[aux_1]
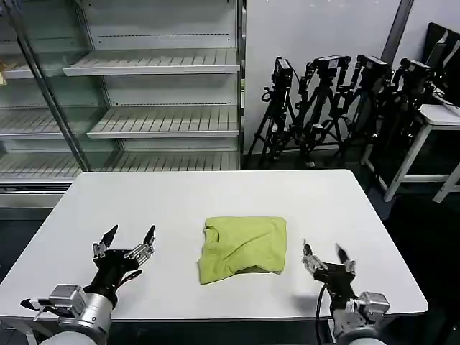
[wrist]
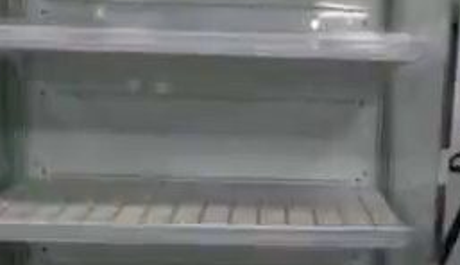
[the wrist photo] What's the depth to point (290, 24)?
1.49 meters
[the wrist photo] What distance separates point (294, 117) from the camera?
1.49 meters
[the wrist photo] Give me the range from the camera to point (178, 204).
1.30 meters
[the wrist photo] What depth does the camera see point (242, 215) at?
1.22 meters
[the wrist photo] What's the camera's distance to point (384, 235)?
1.11 meters
